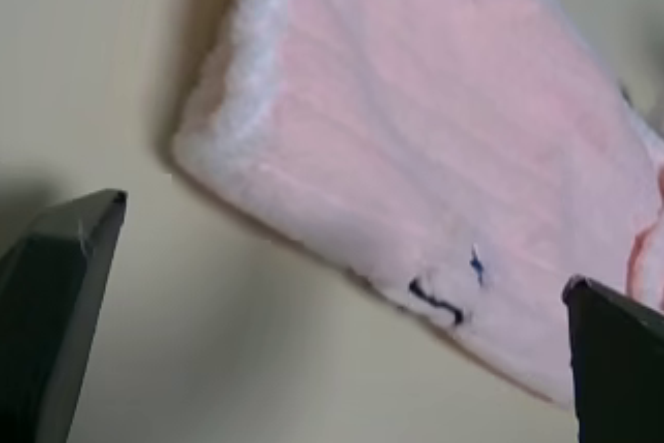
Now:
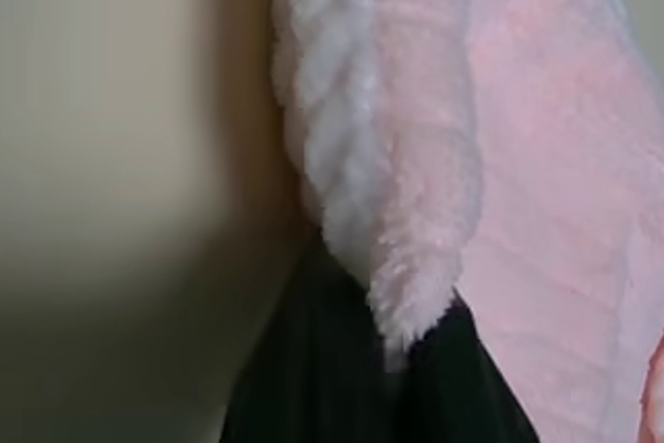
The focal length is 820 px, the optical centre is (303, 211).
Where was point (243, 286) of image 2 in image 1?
hidden
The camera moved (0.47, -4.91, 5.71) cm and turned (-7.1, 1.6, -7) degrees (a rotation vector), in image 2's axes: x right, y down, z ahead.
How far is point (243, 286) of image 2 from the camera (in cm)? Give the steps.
Same point in image 1: hidden, so can't triangulate
Depth by eye ≈ 15.5 cm
